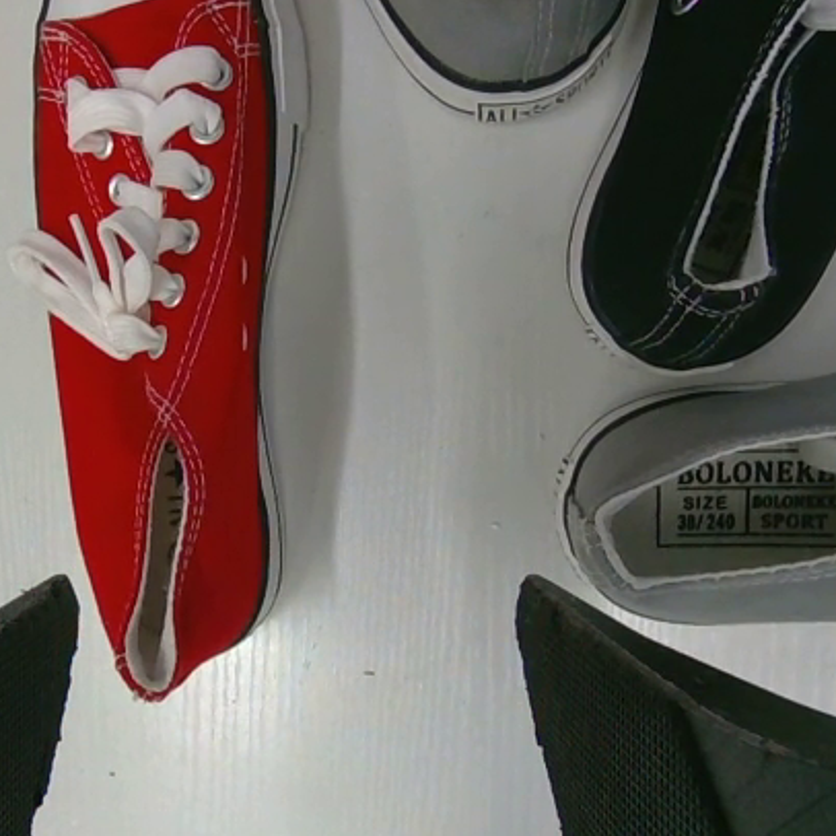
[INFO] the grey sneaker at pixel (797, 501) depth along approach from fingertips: 57mm
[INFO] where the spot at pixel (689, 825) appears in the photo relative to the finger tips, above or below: Below
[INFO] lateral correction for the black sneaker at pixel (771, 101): Right
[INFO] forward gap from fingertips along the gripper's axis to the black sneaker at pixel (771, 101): 100mm
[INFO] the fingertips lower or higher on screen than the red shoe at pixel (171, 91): Lower
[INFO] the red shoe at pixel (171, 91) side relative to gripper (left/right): Left
